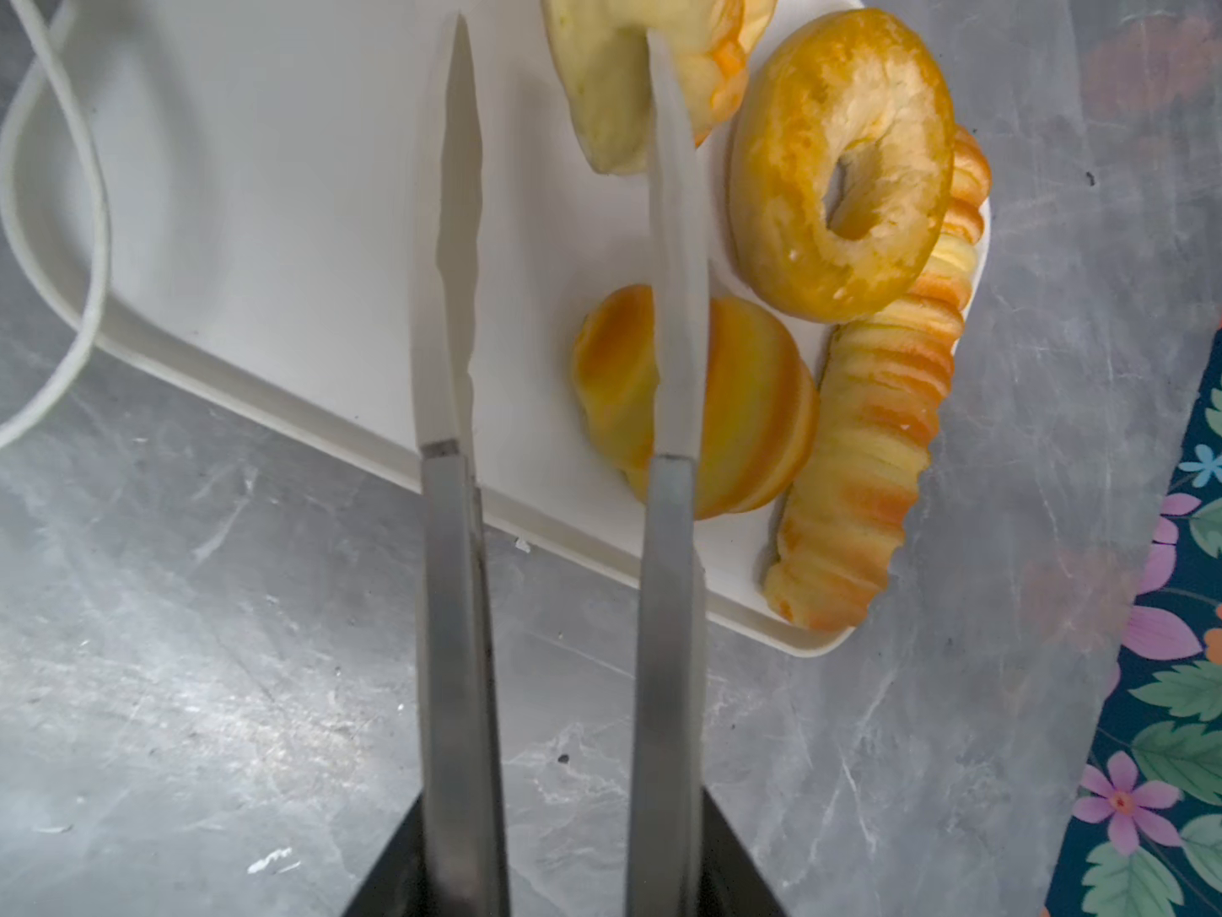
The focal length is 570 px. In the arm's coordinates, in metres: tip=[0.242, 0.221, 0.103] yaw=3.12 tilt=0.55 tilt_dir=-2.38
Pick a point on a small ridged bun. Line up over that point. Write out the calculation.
Small ridged bun: at (739, 412)
Where the gripper would land: (432, 633)
Gap right in the picture ≈ 0.078 m
Gap up in the picture ≈ 0.065 m
Picture right, in the arm's axes = (cos(yaw), sin(yaw)) = (cos(3.12), sin(3.12)) = (-1.000, 0.022)
Picture up, in the arm's axes = (-sin(yaw), cos(yaw)) = (-0.022, -1.000)
Move = gap right × picture right + gap up × picture up = 0.078 × (-1.000, 0.022) + 0.065 × (-0.022, -1.000) = (-0.079, -0.063) m
Target = tip + move = (0.242, 0.221) + (-0.079, -0.063) = (0.163, 0.158) m
Distance to move = √((-0.079)² + (-0.063)²) = 0.101 m
Already lined up (within 0.02 m)? 0.101 ≥ 0.02, so no
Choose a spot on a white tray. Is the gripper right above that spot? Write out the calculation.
White tray: at (283, 220)
Where the gripper would land: (432, 633)
Gap right in the picture ≈ -0.038 m
Gap up in the picture ≈ 0.112 m
Picture right, in the arm's axes = (cos(yaw), sin(yaw)) = (cos(3.12), sin(3.12)) = (-1.000, 0.022)
Picture up, in the arm's axes = (-sin(yaw), cos(yaw)) = (-0.022, -1.000)
Move = gap right × picture right + gap up × picture up = -0.038 × (-1.000, 0.022) + 0.112 × (-0.022, -1.000) = (0.036, -0.113) m
Target = tip + move = (0.242, 0.221) + (0.036, -0.113) = (0.278, 0.108) m
Distance to move = √(0.036² + (-0.113)²) = 0.119 m
Lined up (within 0.02 m)? 0.119 ≥ 0.02, so no
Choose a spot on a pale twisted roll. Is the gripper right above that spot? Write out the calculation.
Pale twisted roll: at (597, 106)
Where the gripper would land: (432, 633)
Gap right in the picture ≈ 0.026 m
Gap up in the picture ≈ 0.127 m
Picture right, in the arm's axes = (cos(yaw), sin(yaw)) = (cos(3.12), sin(3.12)) = (-1.000, 0.022)
Picture up, in the arm's axes = (-sin(yaw), cos(yaw)) = (-0.022, -1.000)
Move = gap right × picture right + gap up × picture up = 0.026 × (-1.000, 0.022) + 0.127 × (-0.022, -1.000) = (-0.029, -0.126) m
Target = tip + move = (0.242, 0.221) + (-0.029, -0.126) = (0.213, 0.095) m
Distance to move = √((-0.029)² + (-0.126)²) = 0.129 m
Lined up (within 0.02 m)? 0.129 ≥ 0.02, so no
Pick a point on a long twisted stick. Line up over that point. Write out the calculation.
Long twisted stick: at (861, 456)
Where the gripper would land: (432, 633)
Gap right in the picture ≈ 0.158 m
Gap up in the picture ≈ 0.050 m
Picture right, in the arm's axes = (cos(yaw), sin(yaw)) = (cos(3.12), sin(3.12)) = (-1.000, 0.022)
Picture up, in the arm's axes = (-sin(yaw), cos(yaw)) = (-0.022, -1.000)
Move = gap right × picture right + gap up × picture up = 0.158 × (-1.000, 0.022) + 0.050 × (-0.022, -1.000) = (-0.159, -0.047) m
Target = tip + move = (0.242, 0.221) + (-0.159, -0.047) = (0.083, 0.174) m
Distance to move = √((-0.159)² + (-0.047)²) = 0.166 m
Already lined up (within 0.02 m)? 0.166 ≥ 0.02, so no
